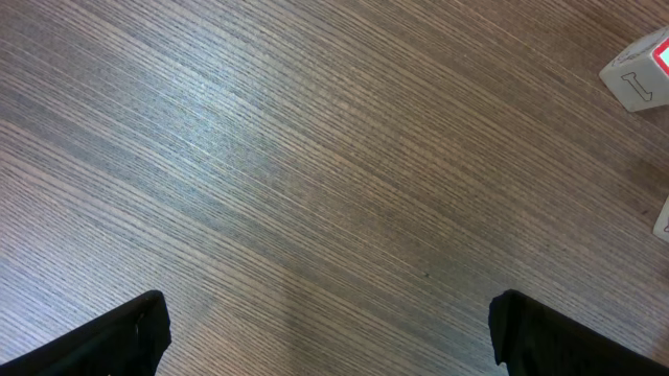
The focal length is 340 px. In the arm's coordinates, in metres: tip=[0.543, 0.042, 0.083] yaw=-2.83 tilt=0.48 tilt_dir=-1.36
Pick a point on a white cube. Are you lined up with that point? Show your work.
White cube: at (635, 74)
Spot straight below the gripper: (325, 252)
Error right in the picture ≈ 0.160 m
Error up in the picture ≈ 0.098 m
Picture right, in the arm's axes = (cos(yaw), sin(yaw)) = (cos(-2.83), sin(-2.83)) = (-0.952, -0.307)
Picture up, in the arm's axes = (-sin(yaw), cos(yaw)) = (0.307, -0.952)
Move = error right · picture right + error up · picture up = 0.160 · (-0.952, -0.307) + 0.098 · (0.307, -0.952) = (-0.122, -0.142) m
Target = tip + move = (0.543, 0.042) + (-0.122, -0.142) = (0.421, -0.100) m
Distance to move = √((-0.122)² + (-0.142)²) = 0.187 m
Lined up (within 0.02 m)? 0.187 ≥ 0.02, so no
